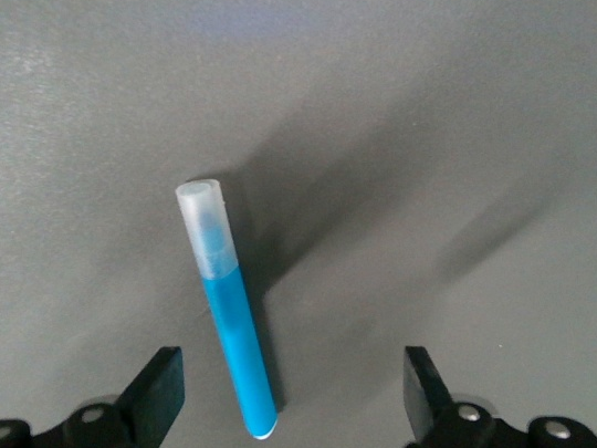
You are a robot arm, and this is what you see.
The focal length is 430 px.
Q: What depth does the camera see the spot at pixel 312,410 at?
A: about 0.219 metres
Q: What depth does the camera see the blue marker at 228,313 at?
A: about 0.169 metres
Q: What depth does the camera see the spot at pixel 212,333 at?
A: about 0.190 metres
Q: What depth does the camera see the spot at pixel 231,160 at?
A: about 0.156 metres
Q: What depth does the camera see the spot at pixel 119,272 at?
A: about 0.172 metres
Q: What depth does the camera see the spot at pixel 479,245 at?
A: about 0.183 metres
